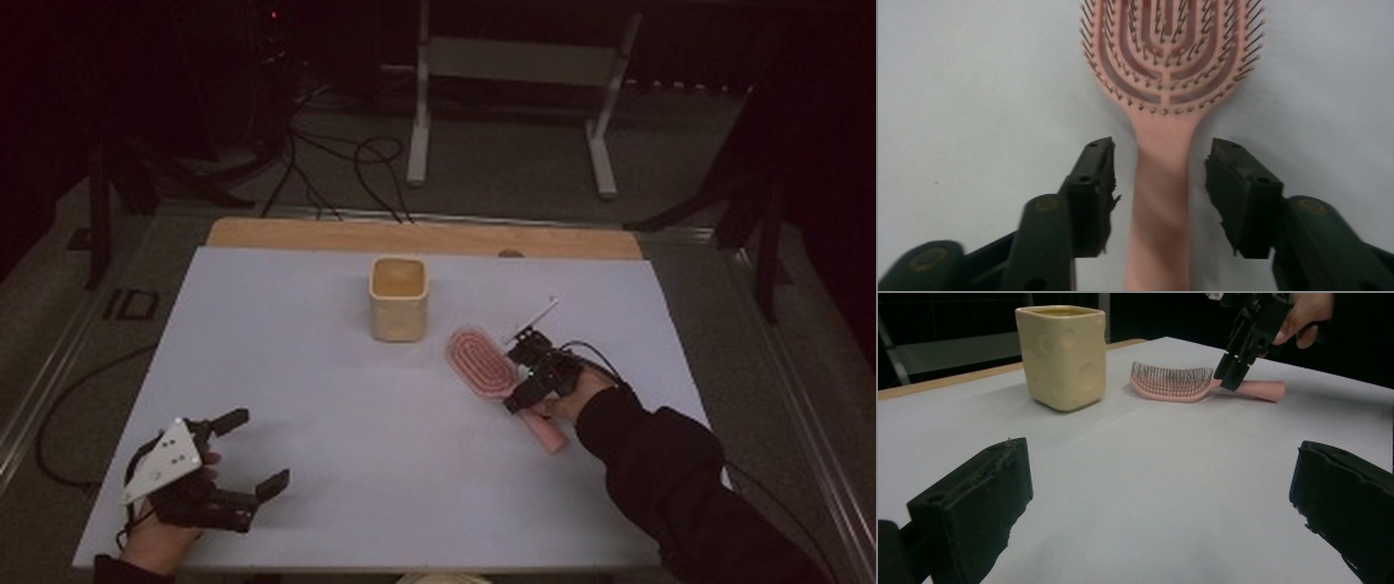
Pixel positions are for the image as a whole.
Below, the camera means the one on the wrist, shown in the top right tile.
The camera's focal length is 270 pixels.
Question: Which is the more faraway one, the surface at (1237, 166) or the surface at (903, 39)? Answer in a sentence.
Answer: The surface at (903, 39) sits farther back.

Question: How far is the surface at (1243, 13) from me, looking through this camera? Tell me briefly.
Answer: 112 mm, roughly.

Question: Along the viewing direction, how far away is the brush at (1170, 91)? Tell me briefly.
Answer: Roughly 110 mm.

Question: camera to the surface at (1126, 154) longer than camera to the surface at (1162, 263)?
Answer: Yes

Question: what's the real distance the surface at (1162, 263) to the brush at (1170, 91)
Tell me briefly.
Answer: roughly 65 mm

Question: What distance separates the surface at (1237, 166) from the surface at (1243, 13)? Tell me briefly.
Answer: Estimated: 72 mm.

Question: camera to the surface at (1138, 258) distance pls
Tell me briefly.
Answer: Looks like 90 mm.

